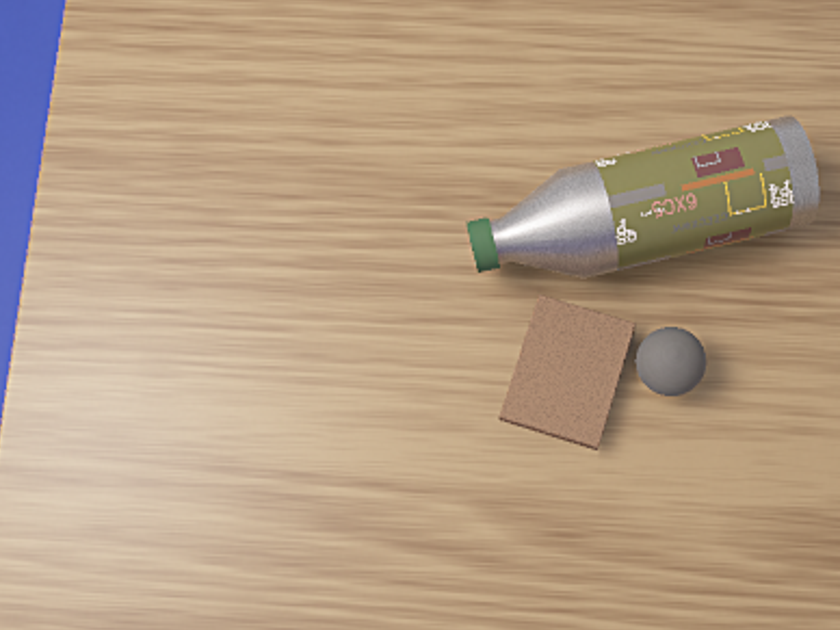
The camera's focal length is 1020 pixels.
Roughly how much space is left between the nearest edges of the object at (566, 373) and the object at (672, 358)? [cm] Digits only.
0.6
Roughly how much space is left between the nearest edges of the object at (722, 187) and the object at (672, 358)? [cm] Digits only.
3.9
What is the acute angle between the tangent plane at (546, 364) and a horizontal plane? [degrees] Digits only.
0
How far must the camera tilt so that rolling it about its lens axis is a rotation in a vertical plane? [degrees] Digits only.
74
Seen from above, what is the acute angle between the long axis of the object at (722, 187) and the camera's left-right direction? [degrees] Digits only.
12
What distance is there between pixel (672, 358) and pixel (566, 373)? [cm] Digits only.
6.3
